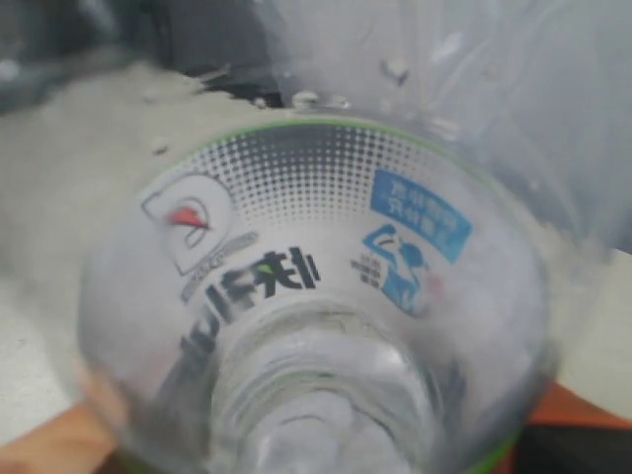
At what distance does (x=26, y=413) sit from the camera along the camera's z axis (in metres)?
0.369

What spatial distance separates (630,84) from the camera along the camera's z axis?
448 mm

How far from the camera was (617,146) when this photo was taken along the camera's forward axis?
0.468 meters

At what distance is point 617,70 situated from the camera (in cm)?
44.8

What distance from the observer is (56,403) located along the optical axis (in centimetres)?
37.6

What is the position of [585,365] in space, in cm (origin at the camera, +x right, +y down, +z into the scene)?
(21.7, 11.9, 39.4)

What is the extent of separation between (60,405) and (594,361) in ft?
1.382

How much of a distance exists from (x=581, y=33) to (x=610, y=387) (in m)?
0.308

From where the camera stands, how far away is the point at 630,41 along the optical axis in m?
0.433

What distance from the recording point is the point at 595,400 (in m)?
0.372

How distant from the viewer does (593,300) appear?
1.461ft

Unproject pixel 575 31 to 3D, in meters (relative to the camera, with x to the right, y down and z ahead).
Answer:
(0.239, -0.171, 0.451)

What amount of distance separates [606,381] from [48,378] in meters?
0.440

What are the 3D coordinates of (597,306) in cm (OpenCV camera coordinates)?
(25.4, 8.0, 44.1)

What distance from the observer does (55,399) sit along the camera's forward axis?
0.379m
